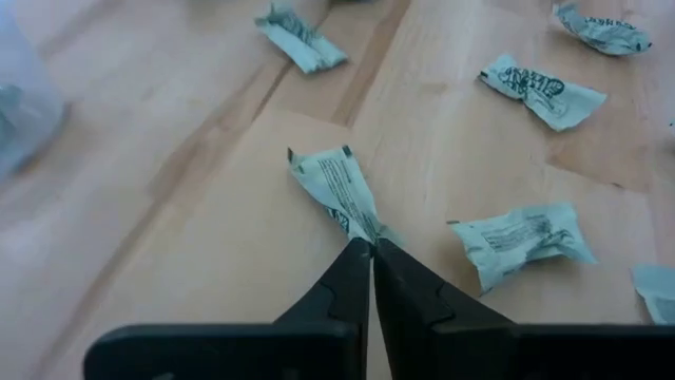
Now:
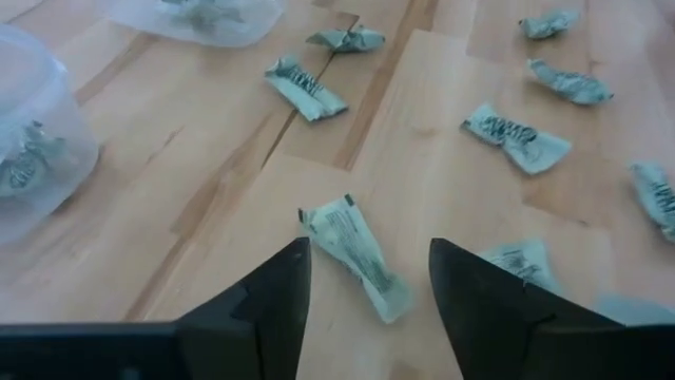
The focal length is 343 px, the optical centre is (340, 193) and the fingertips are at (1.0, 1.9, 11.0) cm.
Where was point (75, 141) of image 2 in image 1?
[38, 94]
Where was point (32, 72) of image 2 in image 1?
out of view
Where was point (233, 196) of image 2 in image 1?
[218, 153]
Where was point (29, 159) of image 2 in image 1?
out of view
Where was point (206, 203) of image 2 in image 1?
[186, 161]
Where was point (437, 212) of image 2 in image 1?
[448, 172]
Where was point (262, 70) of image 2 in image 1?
[252, 17]
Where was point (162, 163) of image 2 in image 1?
[138, 120]
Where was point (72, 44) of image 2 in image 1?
out of view
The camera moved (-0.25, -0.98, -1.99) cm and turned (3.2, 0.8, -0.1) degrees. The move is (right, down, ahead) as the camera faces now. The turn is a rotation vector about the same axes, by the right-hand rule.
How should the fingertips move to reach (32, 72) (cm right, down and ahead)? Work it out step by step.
Same point in image 1: out of view, so can't triangulate
Depth by eye ≈ 13.5 cm
Right of the camera ≈ -12.3 cm
Down from the camera ≈ -4.8 cm
From the fingertips = (right, down, depth) - fingertips = (-12.3, -4.8, 13.5) - (1.0, 1.9, 11.0) = (-13.3, -6.7, 2.5) cm
Between the fingers? no
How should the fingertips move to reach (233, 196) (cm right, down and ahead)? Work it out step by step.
Same point in image 1: (218, 153)
Lens distortion: small
Without the rotation = (218, 153) rotated by (-3.2, -0.8, 0.1) degrees = (213, 172)
Disparity in y = 172 - 196 = -24 px
Pixels from centre = 172 - 193 = -21 px
Depth = (focal length · move down - pixels from centre · move ahead) / disparity = (343 · (-0.98) - (-21) · (-1.99)) / (-24) = (-336.14 - 41.79) / (-24) = -377.93 / (-24) = 15.7 cm
Right of the camera = (x - centre x) · depth / focal length = (233 - 340) · 15.7 / 343 = -4.9 cm
Down from the camera = (y - centre y) · depth / focal length = (196 - 193) · 15.7 / 343 = 0.1 cm
From the fingertips = (right, down, depth) - fingertips = (-4.9, 0.1, 15.7) - (1.0, 1.9, 11.0) = (-5.9, -1.8, 4.7) cm
Between the fingers? no
